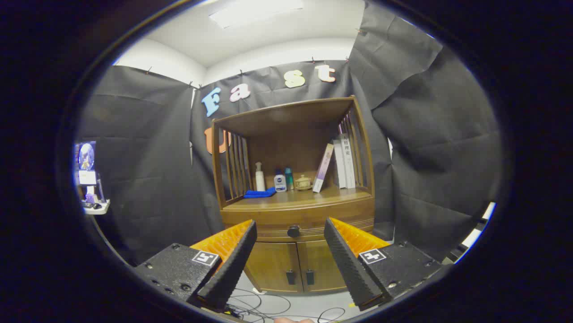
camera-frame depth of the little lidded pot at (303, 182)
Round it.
92 cm
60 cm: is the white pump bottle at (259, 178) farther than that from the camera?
yes
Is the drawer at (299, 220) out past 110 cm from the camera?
no
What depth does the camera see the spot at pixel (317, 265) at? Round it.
48 cm
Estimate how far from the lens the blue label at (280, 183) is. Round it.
95 cm
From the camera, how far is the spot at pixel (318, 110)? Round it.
67 cm
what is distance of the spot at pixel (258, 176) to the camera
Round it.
94 cm
